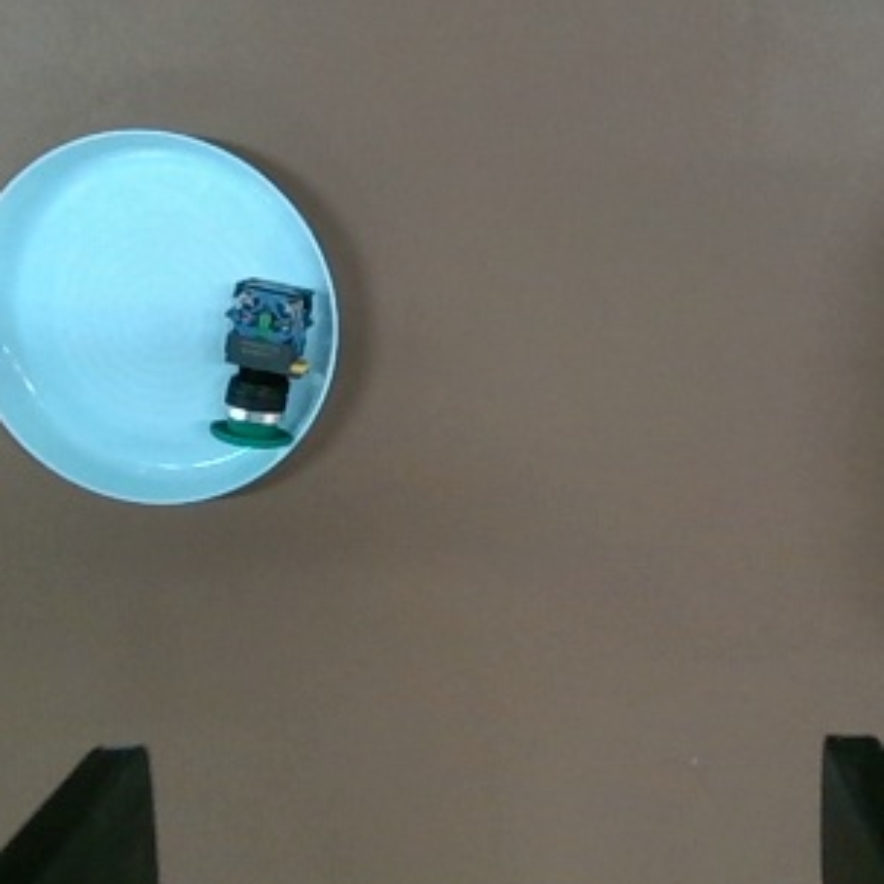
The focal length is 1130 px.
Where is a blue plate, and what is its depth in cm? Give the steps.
Position in the image: (65, 322)
Edge pixels: (13, 179), (287, 453)
Size in pixels = √((287 − 13)² + (453 − 179)²) = 387 px
Real size ≈ 18.6 cm
Distance from the camera = focal length × real size ÷ size in pixels = 1130 × 18.6 ÷ 387 = 54.3 cm
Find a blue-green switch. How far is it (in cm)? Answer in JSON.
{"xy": [266, 363], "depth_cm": 53.8}
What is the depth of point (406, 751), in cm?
60.3
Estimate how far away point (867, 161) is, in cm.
54.3
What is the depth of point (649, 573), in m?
0.582
